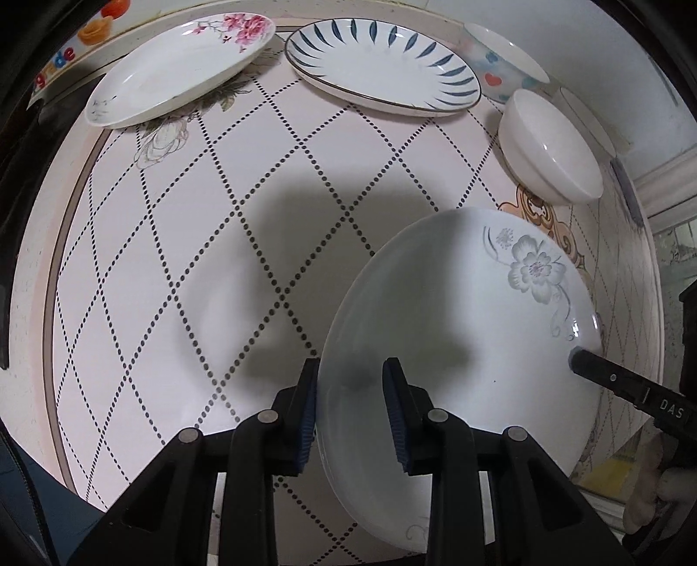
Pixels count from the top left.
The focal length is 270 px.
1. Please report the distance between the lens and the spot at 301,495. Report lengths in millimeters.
approximately 122 millimeters
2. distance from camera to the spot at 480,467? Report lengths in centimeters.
approximately 6.1 centimeters
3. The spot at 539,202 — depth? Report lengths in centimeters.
approximately 18.5 centimeters
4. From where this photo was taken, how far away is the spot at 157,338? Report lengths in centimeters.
approximately 12.4 centimeters
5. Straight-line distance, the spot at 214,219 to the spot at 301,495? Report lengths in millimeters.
approximately 172 millimeters
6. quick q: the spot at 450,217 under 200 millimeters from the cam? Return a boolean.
true
